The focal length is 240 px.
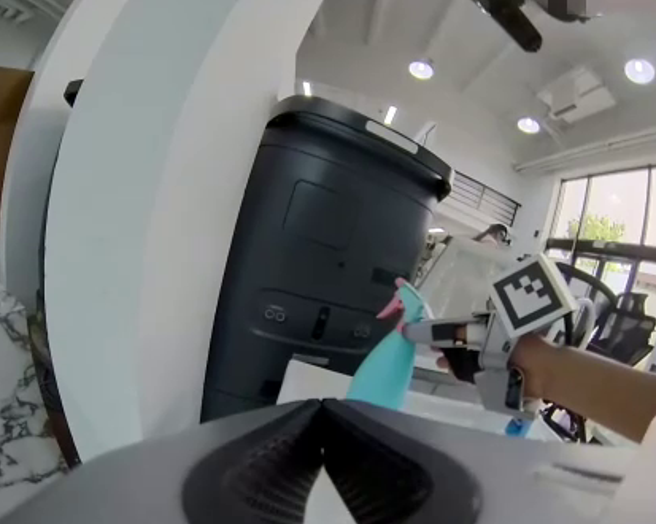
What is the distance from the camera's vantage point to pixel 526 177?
551.8 cm

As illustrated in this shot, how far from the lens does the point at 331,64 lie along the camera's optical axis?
15.831ft

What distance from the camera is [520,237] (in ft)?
18.09

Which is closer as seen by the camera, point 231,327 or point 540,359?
point 540,359

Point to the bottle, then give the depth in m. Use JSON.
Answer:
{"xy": [380, 366], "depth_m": 0.318}

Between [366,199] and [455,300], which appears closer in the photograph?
[366,199]

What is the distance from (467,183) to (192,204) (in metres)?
6.85

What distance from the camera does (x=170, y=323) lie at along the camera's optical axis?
304mm

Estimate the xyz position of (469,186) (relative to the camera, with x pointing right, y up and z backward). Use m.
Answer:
(3.655, 2.016, -5.648)

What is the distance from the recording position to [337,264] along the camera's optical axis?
558 mm

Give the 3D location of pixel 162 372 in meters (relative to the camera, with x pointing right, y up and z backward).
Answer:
(-0.256, -0.166, -0.300)

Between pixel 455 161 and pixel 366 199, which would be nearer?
pixel 366 199

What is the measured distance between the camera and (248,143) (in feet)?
1.29

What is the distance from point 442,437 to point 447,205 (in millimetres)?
6611

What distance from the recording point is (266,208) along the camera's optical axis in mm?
513

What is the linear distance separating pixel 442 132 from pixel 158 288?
686.6 cm

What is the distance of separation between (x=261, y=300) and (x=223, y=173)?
11.53 inches

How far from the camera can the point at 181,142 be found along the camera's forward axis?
0.738ft
